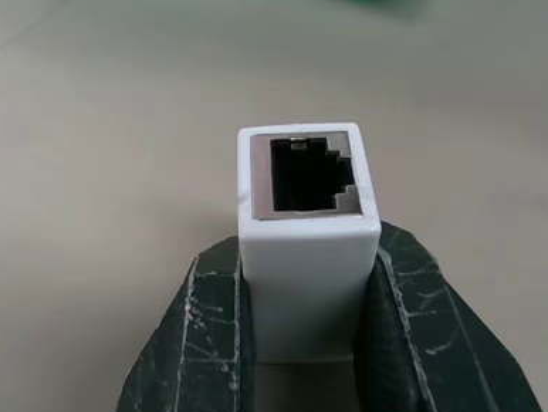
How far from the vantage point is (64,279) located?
10.1cm

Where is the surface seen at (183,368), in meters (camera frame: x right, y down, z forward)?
(-0.010, 0.018, 0.062)

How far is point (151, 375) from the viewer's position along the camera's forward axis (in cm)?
6.2

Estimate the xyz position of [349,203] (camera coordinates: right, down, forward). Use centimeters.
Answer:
(1.0, 0.0, 7.5)

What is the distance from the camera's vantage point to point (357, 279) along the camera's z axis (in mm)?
77

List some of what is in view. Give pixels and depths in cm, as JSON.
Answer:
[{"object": "white coupler", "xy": [305, 232], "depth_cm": 7.2}]

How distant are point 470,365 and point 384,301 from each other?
0.013 meters

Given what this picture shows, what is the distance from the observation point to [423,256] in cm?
7.6

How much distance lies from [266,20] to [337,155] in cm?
10.0

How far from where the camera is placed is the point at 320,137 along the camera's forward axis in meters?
0.084

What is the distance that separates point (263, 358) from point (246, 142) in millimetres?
34

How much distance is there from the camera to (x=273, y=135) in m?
0.085

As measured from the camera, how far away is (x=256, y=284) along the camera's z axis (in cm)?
7.7

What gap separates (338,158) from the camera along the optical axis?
8.2 centimetres

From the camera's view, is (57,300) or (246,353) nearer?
(246,353)

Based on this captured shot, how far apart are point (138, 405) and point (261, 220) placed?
0.027 metres
